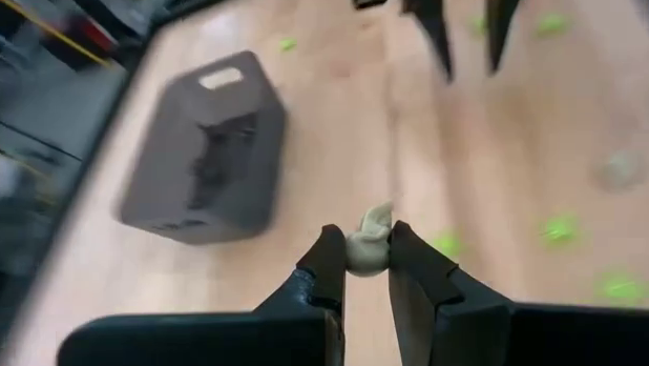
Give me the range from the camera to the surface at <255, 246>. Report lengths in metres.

Approximately 0.343 metres.

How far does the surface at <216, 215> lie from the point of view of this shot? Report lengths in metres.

Approximately 0.297 metres.

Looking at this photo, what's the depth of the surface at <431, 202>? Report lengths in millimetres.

Approximately 283 millimetres.

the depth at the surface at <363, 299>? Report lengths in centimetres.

Approximately 26.7 centimetres.

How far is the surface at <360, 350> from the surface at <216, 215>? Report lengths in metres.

Approximately 0.161 metres.

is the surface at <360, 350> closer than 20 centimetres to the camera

Nope.

